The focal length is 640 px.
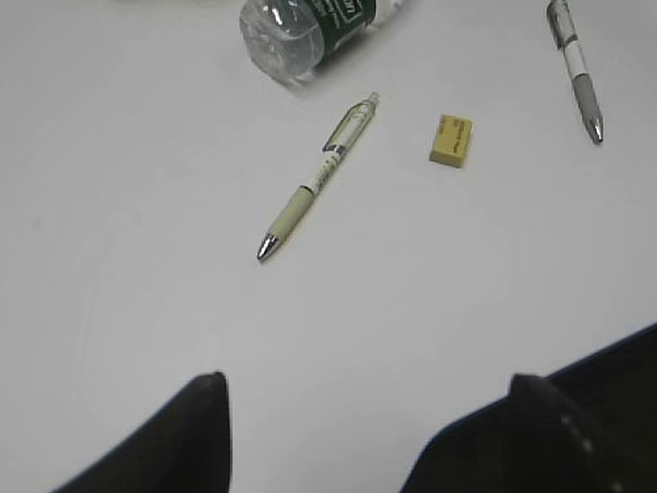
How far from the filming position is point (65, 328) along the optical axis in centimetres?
36.2

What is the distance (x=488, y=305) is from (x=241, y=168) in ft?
0.577

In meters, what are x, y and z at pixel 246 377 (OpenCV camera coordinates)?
(-0.044, 0.070, 0.348)

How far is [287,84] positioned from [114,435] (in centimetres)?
25.1

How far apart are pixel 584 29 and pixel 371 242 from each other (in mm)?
245

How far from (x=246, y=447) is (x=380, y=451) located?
0.223 feet

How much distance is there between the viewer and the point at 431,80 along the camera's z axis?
45.3cm

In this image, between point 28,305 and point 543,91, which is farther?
point 543,91

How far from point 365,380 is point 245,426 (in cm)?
6.7

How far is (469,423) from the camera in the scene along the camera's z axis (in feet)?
1.124

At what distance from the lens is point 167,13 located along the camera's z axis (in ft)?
1.585

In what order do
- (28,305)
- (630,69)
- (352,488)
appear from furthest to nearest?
1. (630,69)
2. (28,305)
3. (352,488)

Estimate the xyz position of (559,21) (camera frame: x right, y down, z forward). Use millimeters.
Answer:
(168, -164, 469)

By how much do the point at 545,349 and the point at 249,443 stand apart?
0.169 m

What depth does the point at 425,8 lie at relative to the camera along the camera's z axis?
488 millimetres

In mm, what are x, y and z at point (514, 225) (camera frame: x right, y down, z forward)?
(115, -13, 395)

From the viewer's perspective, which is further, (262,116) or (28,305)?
(262,116)

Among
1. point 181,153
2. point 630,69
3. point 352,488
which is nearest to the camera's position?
point 352,488

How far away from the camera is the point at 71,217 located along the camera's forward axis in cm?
39.7

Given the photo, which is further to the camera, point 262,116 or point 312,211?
point 262,116

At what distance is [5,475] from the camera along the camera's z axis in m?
0.324

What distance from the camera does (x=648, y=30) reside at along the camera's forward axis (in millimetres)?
476

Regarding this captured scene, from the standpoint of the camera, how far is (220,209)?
399 mm
